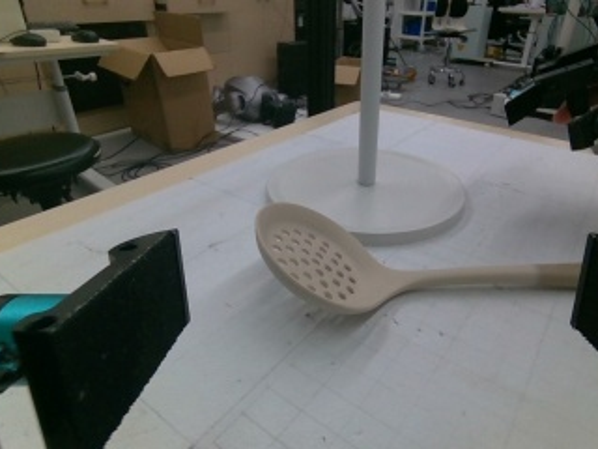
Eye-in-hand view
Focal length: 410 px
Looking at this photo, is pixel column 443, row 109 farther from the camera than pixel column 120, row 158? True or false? True
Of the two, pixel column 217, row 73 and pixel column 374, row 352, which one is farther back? Pixel column 217, row 73
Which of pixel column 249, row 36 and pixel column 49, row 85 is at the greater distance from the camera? Pixel column 249, row 36
